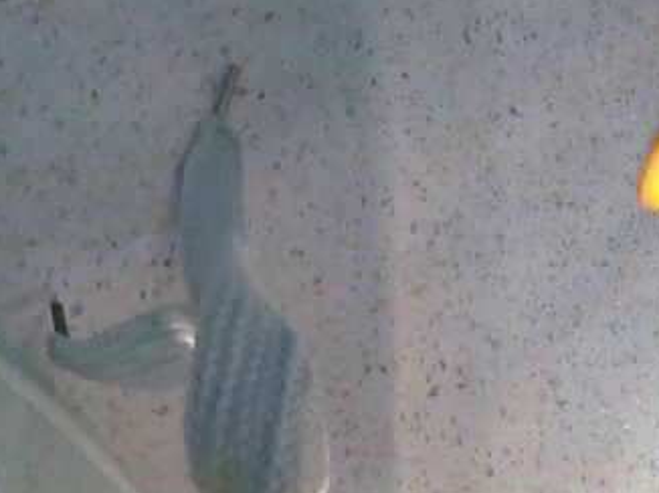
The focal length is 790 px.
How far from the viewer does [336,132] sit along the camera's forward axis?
0.844 ft

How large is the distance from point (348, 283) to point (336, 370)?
2.8 centimetres

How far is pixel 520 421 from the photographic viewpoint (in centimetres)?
27.5

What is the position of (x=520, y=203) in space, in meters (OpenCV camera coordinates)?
(0.068, -0.015, 0.295)

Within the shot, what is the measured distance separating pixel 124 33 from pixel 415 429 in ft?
0.489

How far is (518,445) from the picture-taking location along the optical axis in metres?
0.272

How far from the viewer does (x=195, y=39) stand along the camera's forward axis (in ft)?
0.777

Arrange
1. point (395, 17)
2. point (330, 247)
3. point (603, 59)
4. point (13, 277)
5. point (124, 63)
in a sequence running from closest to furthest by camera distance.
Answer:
point (13, 277), point (124, 63), point (330, 247), point (395, 17), point (603, 59)

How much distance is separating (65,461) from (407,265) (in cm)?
14.5

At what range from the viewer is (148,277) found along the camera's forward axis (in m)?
0.214

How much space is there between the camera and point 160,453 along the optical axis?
0.205 meters

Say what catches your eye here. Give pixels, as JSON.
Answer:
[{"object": "flat white lace", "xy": [249, 376]}]

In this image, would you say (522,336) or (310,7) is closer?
(310,7)

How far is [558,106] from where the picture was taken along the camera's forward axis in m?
0.316

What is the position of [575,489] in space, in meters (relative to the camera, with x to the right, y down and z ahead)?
(0.087, 0.087, 0.282)

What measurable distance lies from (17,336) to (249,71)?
0.351ft

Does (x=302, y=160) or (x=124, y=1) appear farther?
(x=302, y=160)

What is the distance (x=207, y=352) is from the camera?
0.344 ft
